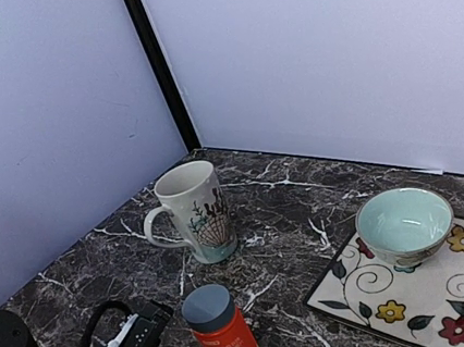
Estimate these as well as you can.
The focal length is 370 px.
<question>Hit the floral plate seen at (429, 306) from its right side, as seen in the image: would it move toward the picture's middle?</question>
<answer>yes</answer>
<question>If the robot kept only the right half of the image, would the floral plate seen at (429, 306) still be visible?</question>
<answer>yes</answer>
